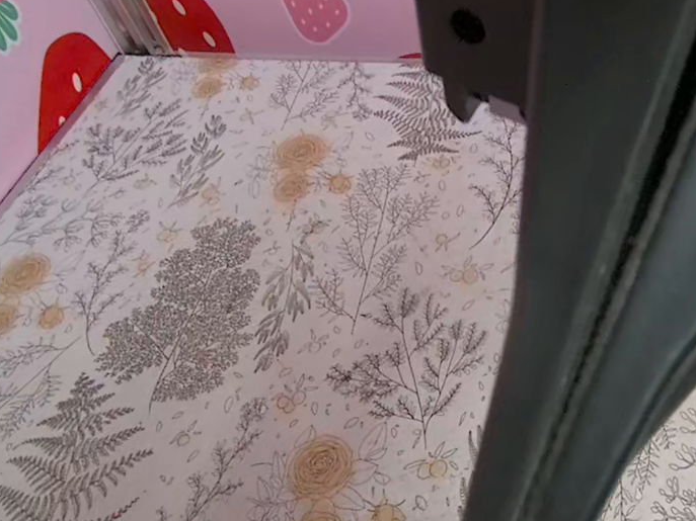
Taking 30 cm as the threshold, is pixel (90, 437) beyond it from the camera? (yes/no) yes
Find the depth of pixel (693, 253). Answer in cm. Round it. Pixel (693, 253) sits about 7 cm away.
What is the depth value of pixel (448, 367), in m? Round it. About 0.44 m from the camera.
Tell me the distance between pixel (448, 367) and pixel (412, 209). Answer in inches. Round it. Close to 6 in.
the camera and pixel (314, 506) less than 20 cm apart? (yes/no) no
